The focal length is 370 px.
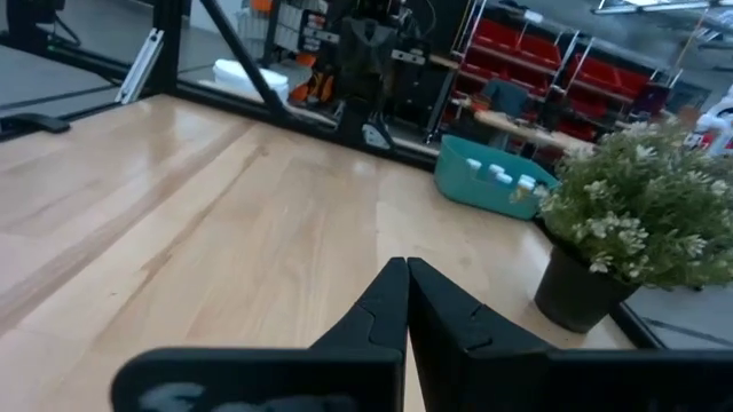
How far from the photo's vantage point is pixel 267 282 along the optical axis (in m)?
0.326

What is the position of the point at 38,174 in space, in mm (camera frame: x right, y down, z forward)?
(-324, -34, 361)

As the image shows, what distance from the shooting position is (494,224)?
0.603m

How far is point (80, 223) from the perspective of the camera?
31.8 centimetres

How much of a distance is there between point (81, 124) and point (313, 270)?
386 millimetres

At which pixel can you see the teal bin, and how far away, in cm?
[496, 177], 64.3 cm

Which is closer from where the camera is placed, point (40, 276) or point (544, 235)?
point (40, 276)

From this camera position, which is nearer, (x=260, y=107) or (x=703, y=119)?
(x=260, y=107)

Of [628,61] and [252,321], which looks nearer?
[252,321]

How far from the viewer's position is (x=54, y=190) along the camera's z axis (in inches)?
13.59

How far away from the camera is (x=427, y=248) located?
0.466m

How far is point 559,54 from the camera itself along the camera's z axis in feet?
13.063

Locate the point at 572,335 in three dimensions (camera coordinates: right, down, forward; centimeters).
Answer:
(21.7, 13.5, 39.1)

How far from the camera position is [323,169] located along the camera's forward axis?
23.40 inches

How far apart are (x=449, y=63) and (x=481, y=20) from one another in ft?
1.969

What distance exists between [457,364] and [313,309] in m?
0.266

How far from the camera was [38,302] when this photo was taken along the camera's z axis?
0.790 feet

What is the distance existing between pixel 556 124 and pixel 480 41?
176.8 cm
